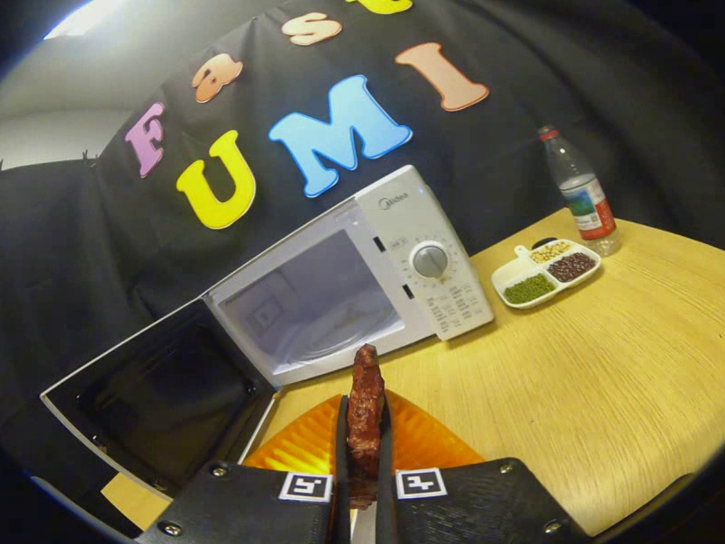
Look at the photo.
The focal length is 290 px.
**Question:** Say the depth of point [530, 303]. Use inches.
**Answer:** 12.8 inches

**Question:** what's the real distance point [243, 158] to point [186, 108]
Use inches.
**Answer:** 16.8 inches

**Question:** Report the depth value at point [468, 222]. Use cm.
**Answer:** 69.8 centimetres

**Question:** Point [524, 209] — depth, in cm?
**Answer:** 65.7 centimetres

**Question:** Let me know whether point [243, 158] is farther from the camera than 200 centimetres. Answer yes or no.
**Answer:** no

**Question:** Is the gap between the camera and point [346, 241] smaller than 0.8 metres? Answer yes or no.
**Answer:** yes

